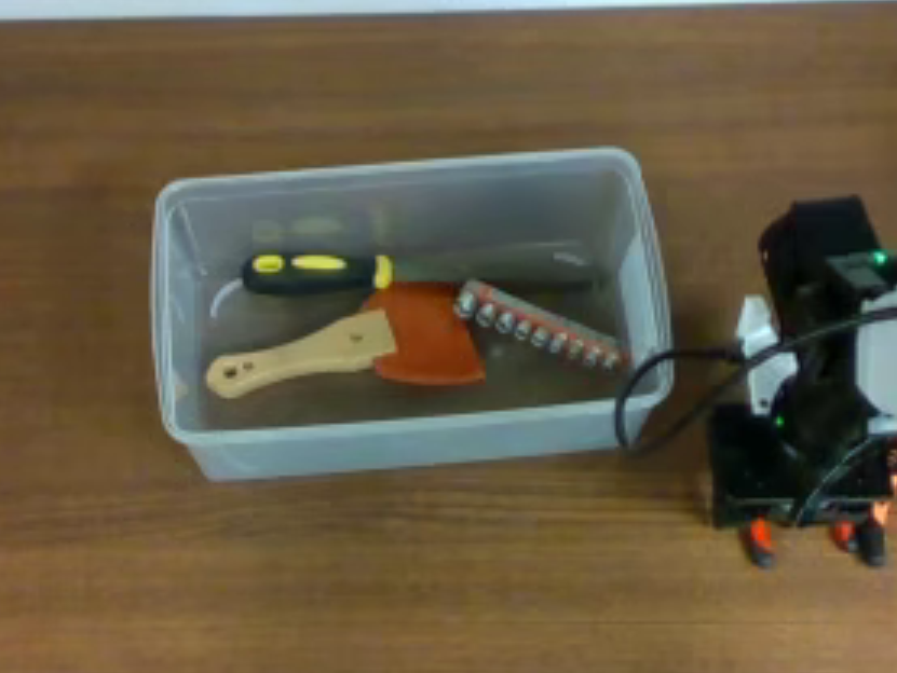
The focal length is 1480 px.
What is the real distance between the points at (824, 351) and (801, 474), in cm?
13.2
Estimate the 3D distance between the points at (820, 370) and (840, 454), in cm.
9.8
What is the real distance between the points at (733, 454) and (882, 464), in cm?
9.0
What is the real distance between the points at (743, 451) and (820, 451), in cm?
6.2
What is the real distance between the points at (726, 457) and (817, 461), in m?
0.059
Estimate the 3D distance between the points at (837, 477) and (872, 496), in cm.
4.0
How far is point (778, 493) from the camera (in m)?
0.852
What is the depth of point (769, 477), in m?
0.856
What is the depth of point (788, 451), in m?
0.828
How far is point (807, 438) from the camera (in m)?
0.806
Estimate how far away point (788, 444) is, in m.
0.824
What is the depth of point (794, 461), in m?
0.828
